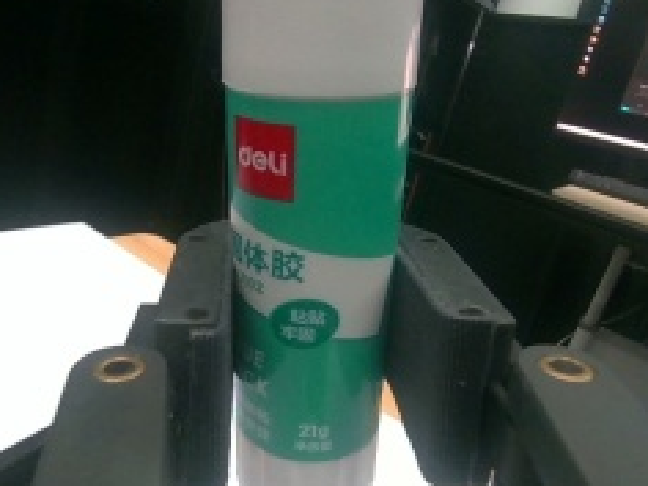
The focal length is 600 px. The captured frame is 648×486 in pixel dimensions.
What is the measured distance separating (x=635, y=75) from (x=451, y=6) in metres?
0.676

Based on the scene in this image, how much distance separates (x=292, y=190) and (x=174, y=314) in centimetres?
2.2

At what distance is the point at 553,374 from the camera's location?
0.071 m

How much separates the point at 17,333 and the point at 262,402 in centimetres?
36.7

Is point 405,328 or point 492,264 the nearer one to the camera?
point 405,328

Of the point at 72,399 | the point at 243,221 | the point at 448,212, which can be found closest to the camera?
the point at 72,399

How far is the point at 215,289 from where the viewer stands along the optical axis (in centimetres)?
8.1

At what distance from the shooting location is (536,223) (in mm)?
1713

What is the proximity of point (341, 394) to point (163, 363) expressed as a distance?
33 millimetres

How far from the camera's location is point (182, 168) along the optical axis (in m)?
1.413

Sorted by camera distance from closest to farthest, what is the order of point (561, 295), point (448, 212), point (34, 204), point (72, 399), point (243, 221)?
point (72, 399)
point (243, 221)
point (34, 204)
point (561, 295)
point (448, 212)

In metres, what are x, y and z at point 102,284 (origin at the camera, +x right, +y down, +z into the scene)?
(-0.191, 0.036, 0.495)

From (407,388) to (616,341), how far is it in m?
1.679

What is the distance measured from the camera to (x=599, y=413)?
6.5cm

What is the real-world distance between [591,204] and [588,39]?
49.2 centimetres

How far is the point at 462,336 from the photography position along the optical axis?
0.076 metres

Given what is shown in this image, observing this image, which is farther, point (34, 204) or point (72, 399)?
point (34, 204)

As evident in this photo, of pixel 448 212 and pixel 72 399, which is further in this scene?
pixel 448 212

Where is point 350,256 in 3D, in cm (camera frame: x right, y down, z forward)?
(0.3, 0.2, 8.4)

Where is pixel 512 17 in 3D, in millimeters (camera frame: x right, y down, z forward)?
(556, -678, 1862)

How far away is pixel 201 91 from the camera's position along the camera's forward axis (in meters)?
1.376

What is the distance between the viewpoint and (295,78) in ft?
0.245

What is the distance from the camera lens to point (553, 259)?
5.477 feet
